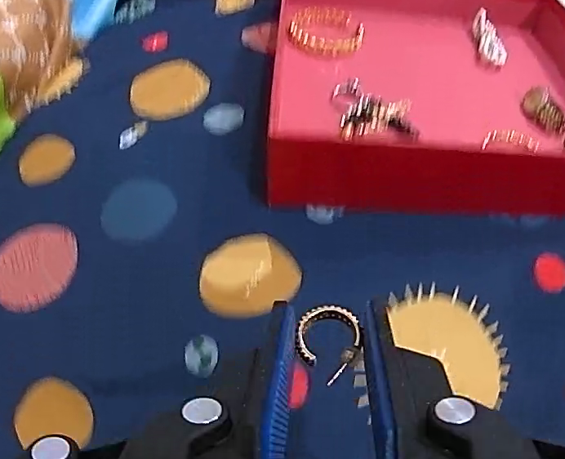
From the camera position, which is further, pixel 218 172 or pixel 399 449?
pixel 218 172

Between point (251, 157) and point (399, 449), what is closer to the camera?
point (399, 449)

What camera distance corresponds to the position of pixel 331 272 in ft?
0.767

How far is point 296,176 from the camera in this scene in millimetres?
240

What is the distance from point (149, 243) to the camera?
241 mm

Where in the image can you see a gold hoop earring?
[323,330]

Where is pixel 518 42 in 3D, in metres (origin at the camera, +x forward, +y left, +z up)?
(0.388, -0.209, 0.164)

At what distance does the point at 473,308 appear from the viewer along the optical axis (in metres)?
0.222

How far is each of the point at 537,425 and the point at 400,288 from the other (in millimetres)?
91

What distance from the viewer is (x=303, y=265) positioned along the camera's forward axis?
23.6 cm

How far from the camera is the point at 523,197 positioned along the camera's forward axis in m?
0.245

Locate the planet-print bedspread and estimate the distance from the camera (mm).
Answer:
(164, 275), 230 mm

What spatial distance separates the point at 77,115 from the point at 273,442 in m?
0.284

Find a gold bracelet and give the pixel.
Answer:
(325, 32)

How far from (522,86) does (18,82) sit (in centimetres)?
37.2

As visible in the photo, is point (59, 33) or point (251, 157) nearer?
point (251, 157)

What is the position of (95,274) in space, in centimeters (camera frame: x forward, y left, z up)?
(22.8, 8.9, -2.2)

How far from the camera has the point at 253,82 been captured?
328mm

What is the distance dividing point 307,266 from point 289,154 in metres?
0.053

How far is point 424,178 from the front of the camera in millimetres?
236
